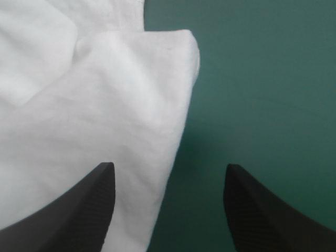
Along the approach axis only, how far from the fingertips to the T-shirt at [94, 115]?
Around 4.0cm.

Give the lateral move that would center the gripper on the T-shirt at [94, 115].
4.5cm left.

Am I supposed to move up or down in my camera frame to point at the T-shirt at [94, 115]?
Up.

